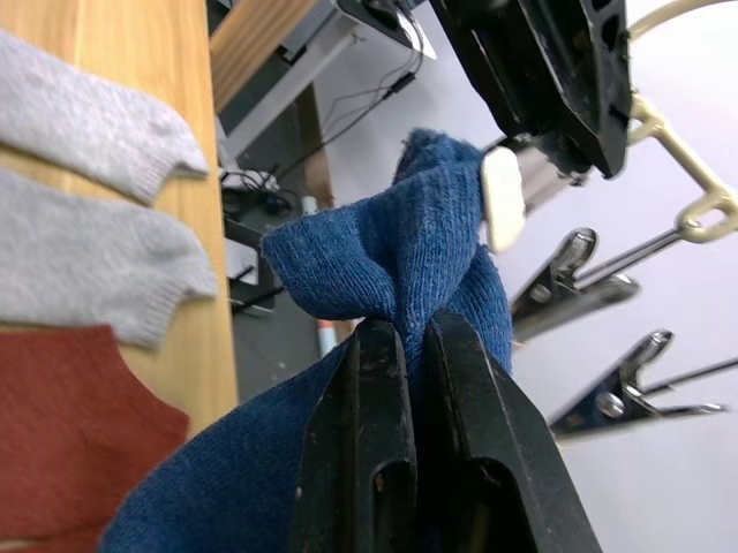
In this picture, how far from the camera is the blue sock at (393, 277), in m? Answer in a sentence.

From where the picture was taken, the blue sock at (393, 277) is about 0.099 metres away.

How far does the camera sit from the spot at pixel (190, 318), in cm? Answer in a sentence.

The range from the camera to the spot at pixel (190, 318) is 27.6 centimetres.

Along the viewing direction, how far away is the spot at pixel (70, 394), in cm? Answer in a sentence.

The camera sees the spot at pixel (70, 394) at a depth of 21.0 centimetres.

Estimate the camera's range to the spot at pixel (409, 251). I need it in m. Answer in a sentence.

Along the camera's viewing axis, the spot at pixel (409, 251) is 0.098 metres out.

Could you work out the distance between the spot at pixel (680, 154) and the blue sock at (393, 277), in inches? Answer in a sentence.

In the real scene, the spot at pixel (680, 154) and the blue sock at (393, 277) are separated by 4.0 inches, point to point.

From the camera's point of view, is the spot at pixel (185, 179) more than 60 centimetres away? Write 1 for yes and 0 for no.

0

